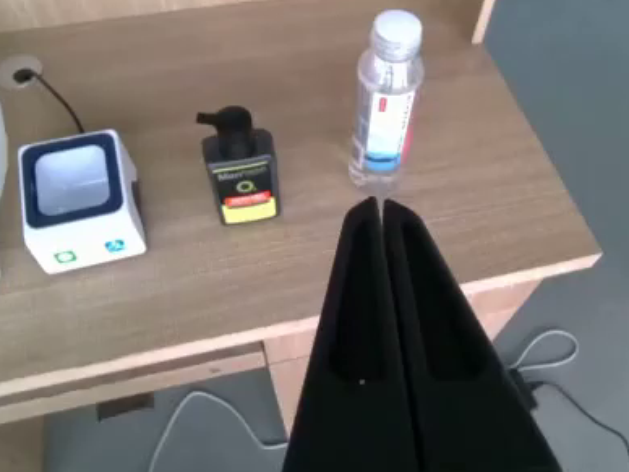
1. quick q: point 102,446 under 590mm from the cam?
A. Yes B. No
B. No
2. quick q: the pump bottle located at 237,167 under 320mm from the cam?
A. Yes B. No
B. No
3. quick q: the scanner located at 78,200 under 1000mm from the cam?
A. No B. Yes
B. Yes
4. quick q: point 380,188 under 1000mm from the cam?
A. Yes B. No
A. Yes
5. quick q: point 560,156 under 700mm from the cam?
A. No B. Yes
A. No
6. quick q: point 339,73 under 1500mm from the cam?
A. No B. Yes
B. Yes
